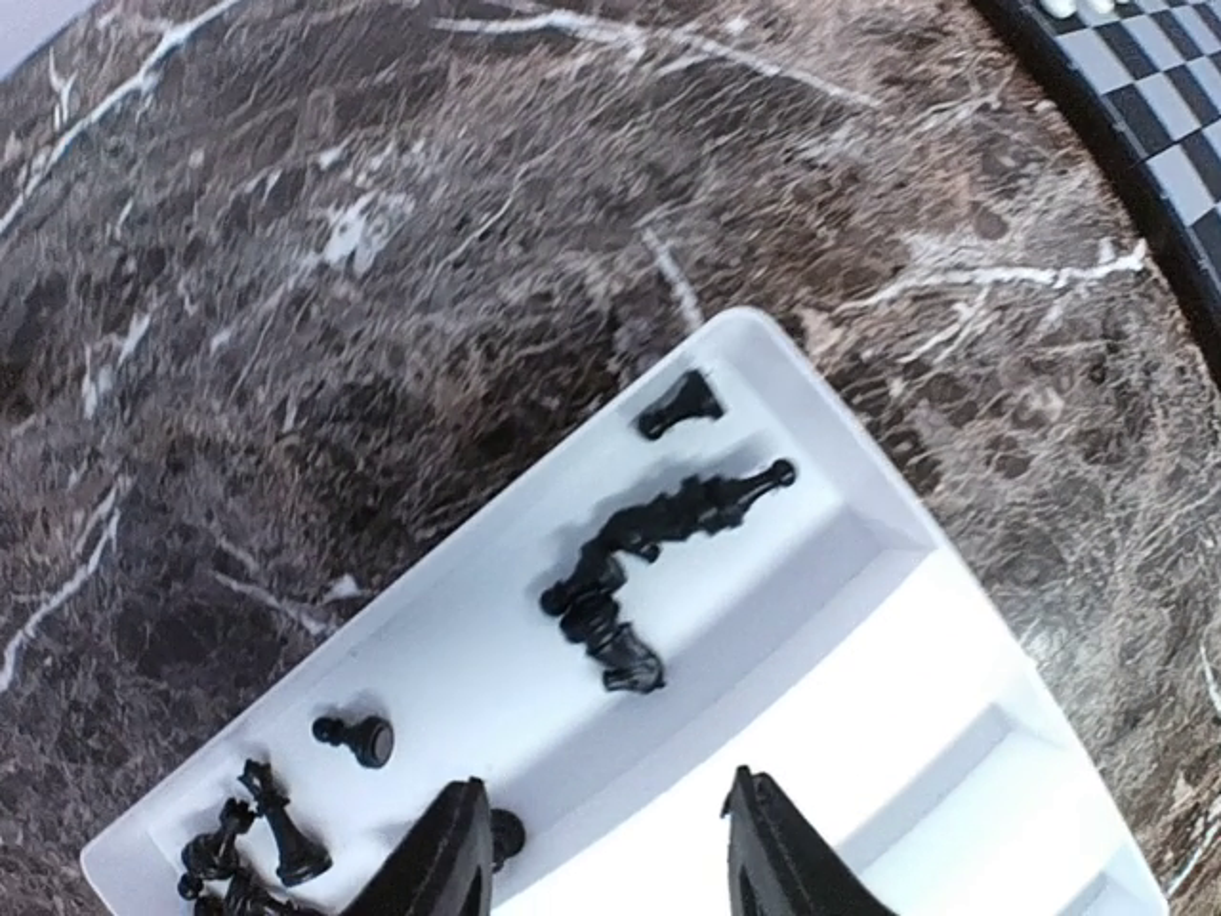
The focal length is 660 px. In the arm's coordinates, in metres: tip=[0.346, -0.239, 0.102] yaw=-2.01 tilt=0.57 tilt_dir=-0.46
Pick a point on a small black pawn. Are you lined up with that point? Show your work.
Small black pawn: at (371, 739)
Where the gripper would land: (605, 700)
Gap right in the image ≈ -0.066 m
Gap up in the image ≈ -0.011 m
Image right, in the arm's axes = (cos(yaw), sin(yaw)) = (cos(-2.01), sin(-2.01)) = (-0.425, -0.905)
Image up, in the arm's axes = (-sin(yaw), cos(yaw)) = (0.905, -0.425)
Move = gap right × image right + gap up × image up = -0.066 × (-0.425, -0.905) + (-0.011) × (0.905, -0.425) = (0.018, 0.064) m
New position = tip + move = (0.346, -0.239) + (0.018, 0.064) = (0.364, -0.175) m
Distance to move = √(0.018² + 0.064²) = 0.066 m
Lined up (within 0.02 m)? 0.066 ≥ 0.02, so no
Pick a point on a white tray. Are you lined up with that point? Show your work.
White tray: at (842, 659)
Where the gripper would land: (605, 700)
Gap right in the image ≈ 0.068 m
Gap up in the image ≈ 0.008 m
Image right, in the arm's axes = (cos(yaw), sin(yaw)) = (cos(-2.01), sin(-2.01)) = (-0.425, -0.905)
Image up, in the arm's axes = (-sin(yaw), cos(yaw)) = (0.905, -0.425)
Move = gap right × image right + gap up × image up = 0.068 × (-0.425, -0.905) + 0.008 × (0.905, -0.425) = (-0.022, -0.065) m
New position = tip + move = (0.346, -0.239) + (-0.022, -0.065) = (0.324, -0.304) m
Distance to move = √((-0.022)² + (-0.065)²) = 0.069 m
Lined up (within 0.02 m)? 0.069 ≥ 0.02, so no
